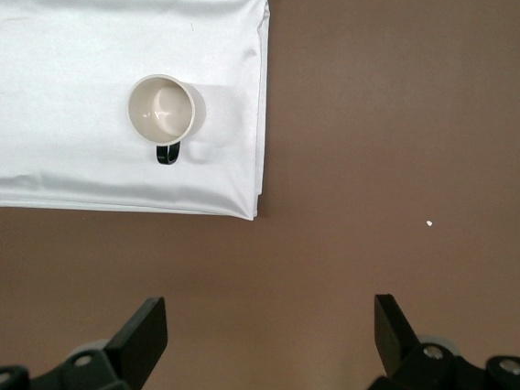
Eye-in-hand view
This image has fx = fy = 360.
- the cup near (x=166, y=105) real width (mm): 103
- distance from camera to the cup near (x=166, y=105) (mm): 554
